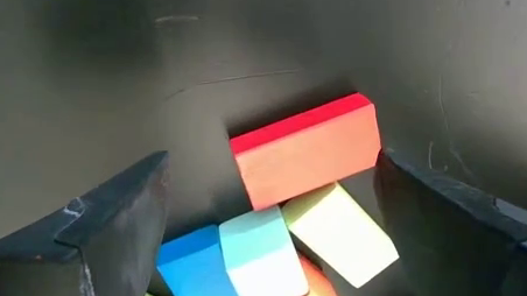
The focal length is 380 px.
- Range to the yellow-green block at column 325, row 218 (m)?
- about 0.172 m
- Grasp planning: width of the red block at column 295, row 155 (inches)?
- about 1.3 in
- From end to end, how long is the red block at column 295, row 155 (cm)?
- about 5.8 cm
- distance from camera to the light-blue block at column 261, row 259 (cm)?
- about 15.7 cm
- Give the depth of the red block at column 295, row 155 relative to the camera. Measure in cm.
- about 15.5 cm
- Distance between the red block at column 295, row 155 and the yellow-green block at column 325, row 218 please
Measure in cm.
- about 3.8 cm
